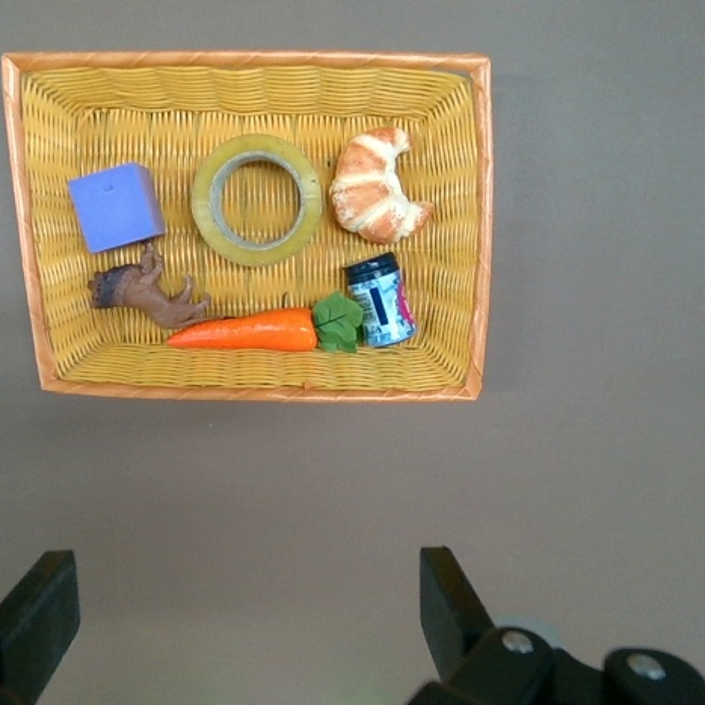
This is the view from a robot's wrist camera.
Q: With a close-up lens at one fixed working distance, which of the purple cube seen at x=115, y=203 or the tape would take more scanning to image completely?
A: the tape
Q: To shrink the gap between the purple cube seen at x=115, y=203 and the tape, which way in the picture should the purple cube seen at x=115, y=203 be slid, left or right?
A: right
Q: Should the camera pan right to bring the yellow basket seen at x=85, y=112 to the centre of the shot?
A: no
Q: If the purple cube seen at x=115, y=203's image x-coordinate (increasing rightward) were mistakenly reported using the tape's, would the value be too small or too large?
A: too large
